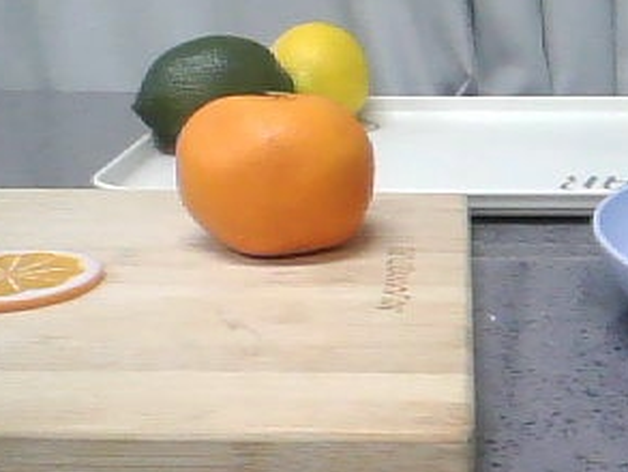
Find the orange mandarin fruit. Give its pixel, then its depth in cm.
(256, 172), 36.7 cm
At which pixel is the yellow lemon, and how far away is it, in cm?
(320, 59), 64.4 cm
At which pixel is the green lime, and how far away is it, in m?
(191, 71), 0.589 m
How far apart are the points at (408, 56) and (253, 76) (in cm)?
28.2
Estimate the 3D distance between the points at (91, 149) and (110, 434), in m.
0.674
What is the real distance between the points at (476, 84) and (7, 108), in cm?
37.6
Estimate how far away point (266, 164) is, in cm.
36.7
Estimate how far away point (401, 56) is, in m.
0.852
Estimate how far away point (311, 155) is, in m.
0.370
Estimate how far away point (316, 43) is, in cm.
64.8
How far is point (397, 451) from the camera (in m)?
0.267
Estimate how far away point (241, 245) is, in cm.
38.0
